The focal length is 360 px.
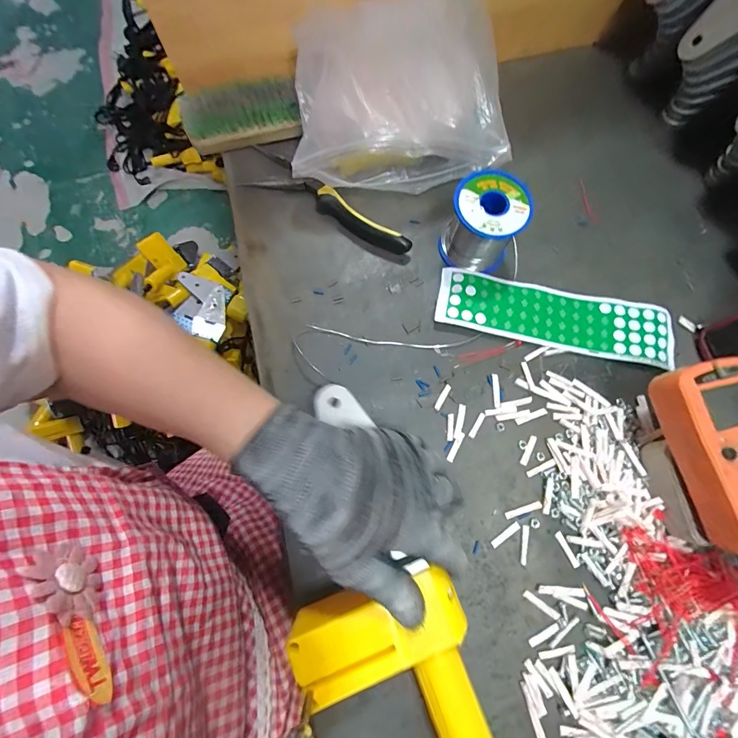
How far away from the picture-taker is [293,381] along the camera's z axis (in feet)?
1.071

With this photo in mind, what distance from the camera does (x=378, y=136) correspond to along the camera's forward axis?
0.312 meters

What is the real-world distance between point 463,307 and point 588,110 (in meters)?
0.300

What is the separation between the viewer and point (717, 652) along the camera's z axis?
26.4 centimetres

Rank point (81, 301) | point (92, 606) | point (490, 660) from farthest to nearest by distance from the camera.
point (490, 660), point (81, 301), point (92, 606)

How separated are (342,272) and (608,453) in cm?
28.3

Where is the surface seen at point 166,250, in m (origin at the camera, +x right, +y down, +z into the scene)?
(-0.537, -0.315, 0.962)

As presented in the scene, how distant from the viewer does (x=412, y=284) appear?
354 millimetres

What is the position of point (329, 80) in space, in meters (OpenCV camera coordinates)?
(-0.034, -0.248, 0.312)

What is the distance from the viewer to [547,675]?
0.880 feet

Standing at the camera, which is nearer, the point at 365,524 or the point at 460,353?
the point at 365,524

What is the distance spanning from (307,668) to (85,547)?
5.78 inches

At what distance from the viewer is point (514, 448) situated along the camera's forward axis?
31.2 centimetres

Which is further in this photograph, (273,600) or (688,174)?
(688,174)

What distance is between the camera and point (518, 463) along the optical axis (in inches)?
12.15

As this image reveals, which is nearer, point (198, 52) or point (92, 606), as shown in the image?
point (92, 606)

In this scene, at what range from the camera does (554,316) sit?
1.133 ft

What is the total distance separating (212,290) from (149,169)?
84.8 centimetres

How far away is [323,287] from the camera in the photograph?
350 millimetres

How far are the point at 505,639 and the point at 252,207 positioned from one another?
44.6 centimetres

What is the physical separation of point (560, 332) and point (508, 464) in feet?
0.441

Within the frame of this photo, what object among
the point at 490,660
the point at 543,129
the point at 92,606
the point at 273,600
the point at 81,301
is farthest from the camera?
the point at 543,129

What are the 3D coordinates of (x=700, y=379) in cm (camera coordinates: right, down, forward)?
(23.2, 0.8, 25.4)
